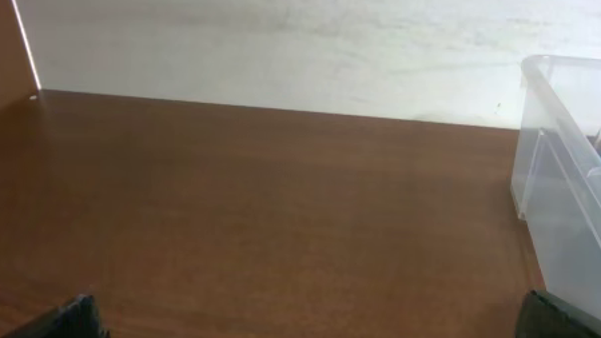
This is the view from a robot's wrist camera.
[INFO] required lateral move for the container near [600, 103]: right
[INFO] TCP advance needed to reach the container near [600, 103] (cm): 33.9
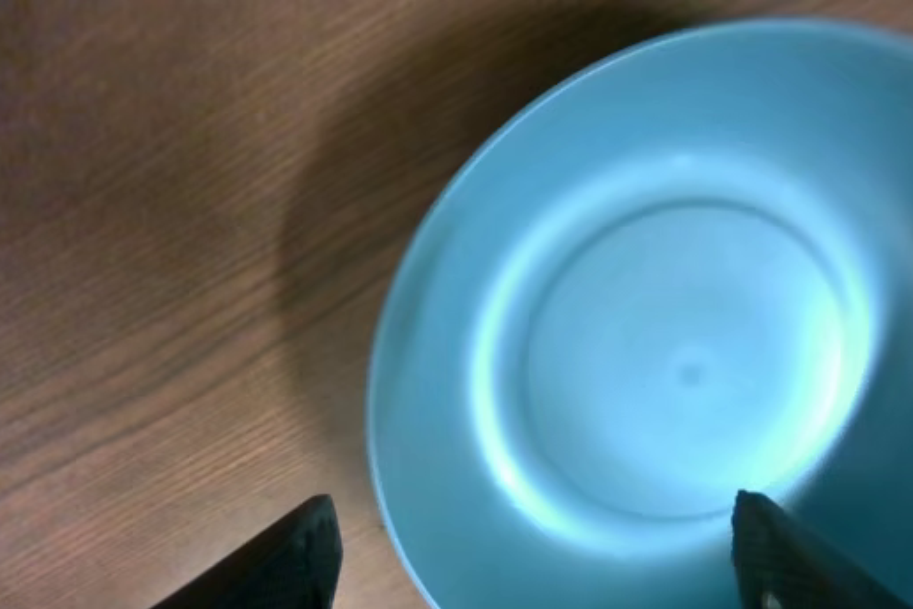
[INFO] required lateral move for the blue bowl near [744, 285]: right
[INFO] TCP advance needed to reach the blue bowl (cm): 10.9
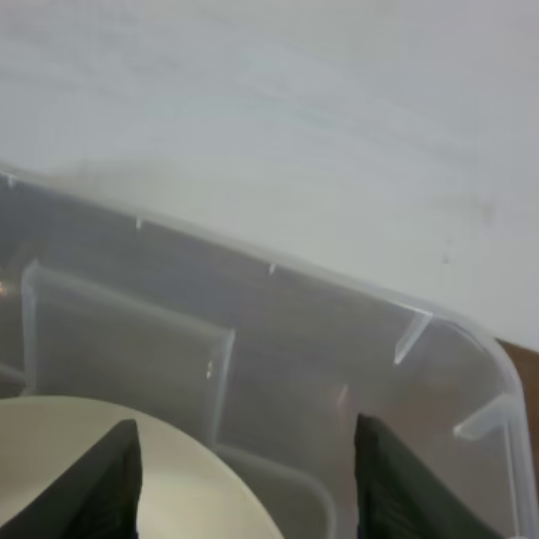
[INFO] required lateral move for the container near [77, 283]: left
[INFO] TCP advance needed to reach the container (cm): 11.1
